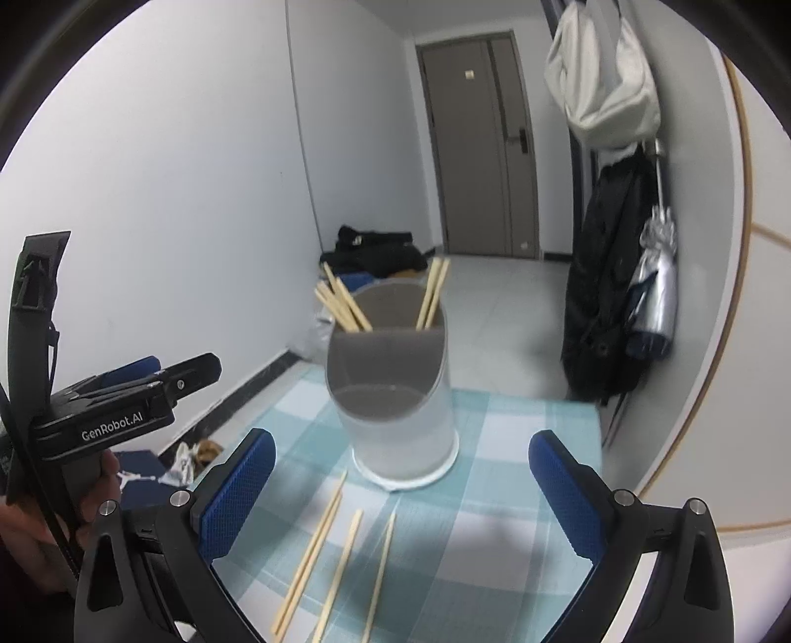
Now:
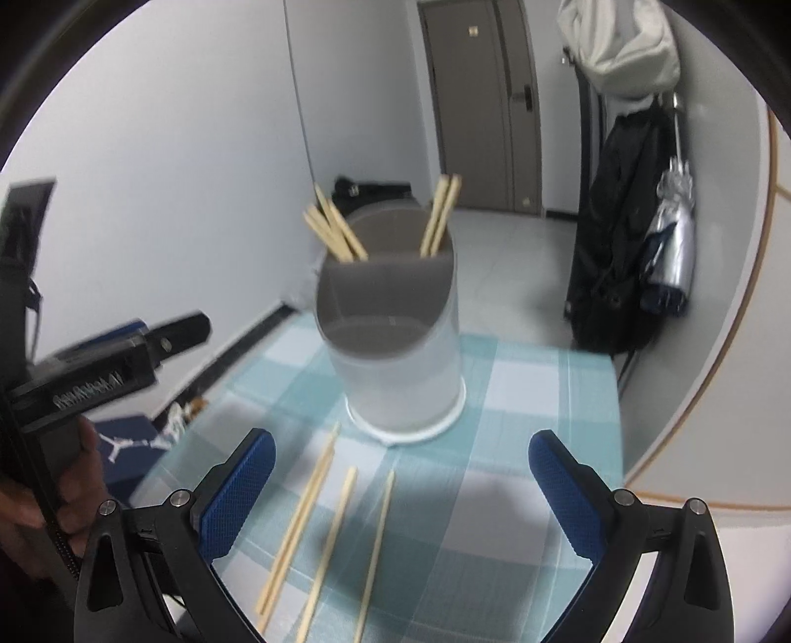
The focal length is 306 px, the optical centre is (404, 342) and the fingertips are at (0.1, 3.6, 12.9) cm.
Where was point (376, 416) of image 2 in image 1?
[379, 466]
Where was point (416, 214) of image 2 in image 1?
[413, 289]
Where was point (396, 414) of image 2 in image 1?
[397, 464]
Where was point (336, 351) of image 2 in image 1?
[343, 412]
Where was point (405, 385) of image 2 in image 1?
[403, 440]
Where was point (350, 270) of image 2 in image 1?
[355, 340]
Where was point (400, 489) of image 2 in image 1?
[400, 528]
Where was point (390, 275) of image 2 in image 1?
[390, 346]
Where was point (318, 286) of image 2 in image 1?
[328, 355]
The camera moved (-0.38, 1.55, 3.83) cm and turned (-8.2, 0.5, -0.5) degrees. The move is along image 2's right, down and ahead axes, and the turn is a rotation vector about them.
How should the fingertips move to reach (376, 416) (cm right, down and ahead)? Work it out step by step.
Same point in image 1: (379, 466)
Lens distortion: small
Without the rotation = (379, 466) rotated by (8.2, -0.5, 0.5) degrees = (377, 417)
Parallax in x = 377 - 376 = 1 px, too small to triangulate
Depth by eye: about 24.3 cm
Right of the camera = (x - centre x) * depth / focal length = (376 - 404) * 24.3 / 306 = -2.2 cm
Down from the camera = (y - centre y) * depth / focal length = (416 - 342) * 24.3 / 306 = 5.9 cm
Offset = (right, down, depth) - fingertips = (-2.2, 5.9, 24.3) - (0.1, 3.6, 12.9) = (-2.3, 2.3, 11.4) cm
Would the fingertips close on that exact spot? no
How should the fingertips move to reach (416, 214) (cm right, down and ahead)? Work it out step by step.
Same point in image 1: (413, 289)
Lens distortion: too large to triangulate
Depth by eye: about 23.6 cm
Right of the camera: about 1.0 cm
Down from the camera: about -10.5 cm
Offset = (right, down, depth) - fingertips = (1.0, -10.5, 23.6) - (0.1, 3.6, 12.9) = (0.9, -14.1, 10.7) cm
Would the fingertips close on that exact spot? no
